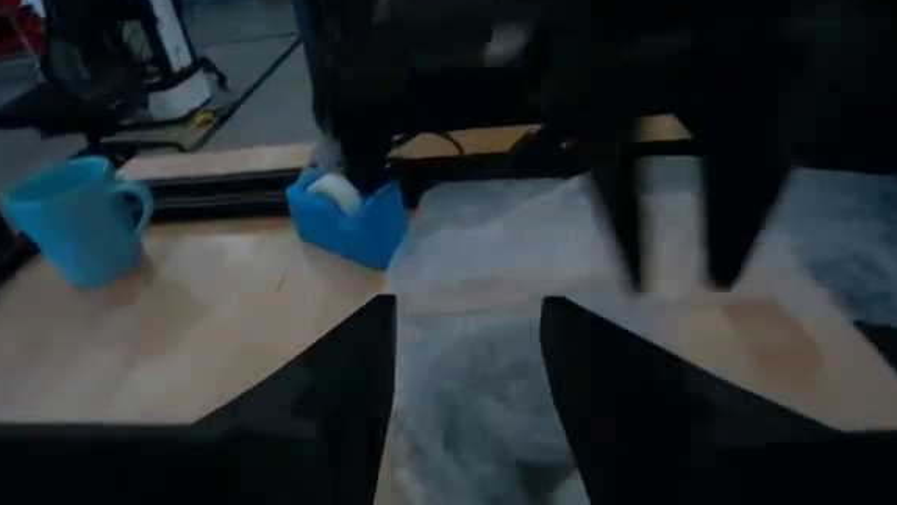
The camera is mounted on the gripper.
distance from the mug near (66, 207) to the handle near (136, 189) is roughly 56 millimeters
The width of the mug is 116 millimeters.
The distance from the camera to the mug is 425 millimeters.
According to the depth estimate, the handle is 456 millimeters from the camera.
